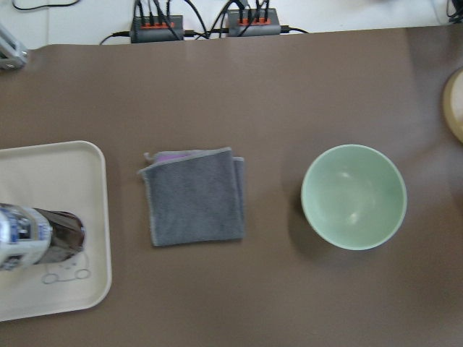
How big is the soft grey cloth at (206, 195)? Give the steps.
Actual span ~ 13.3 cm
Endpoints: (147, 199), (242, 193)
Apparent span = sqrt((242 - 147)**2 + (199 - 193)**2) = 95 px
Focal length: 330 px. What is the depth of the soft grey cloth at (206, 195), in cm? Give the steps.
Distance from the camera = focal length * actual span / apparent span = 330 * 13.3 / 95 = 46.2 cm
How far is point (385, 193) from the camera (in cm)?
47.1
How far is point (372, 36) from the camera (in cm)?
53.0
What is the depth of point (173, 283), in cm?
44.7
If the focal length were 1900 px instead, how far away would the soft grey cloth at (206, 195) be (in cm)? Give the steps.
Distance from the camera = focal length * actual span / apparent span = 1900 * 13.3 / 95 = 266.0 cm
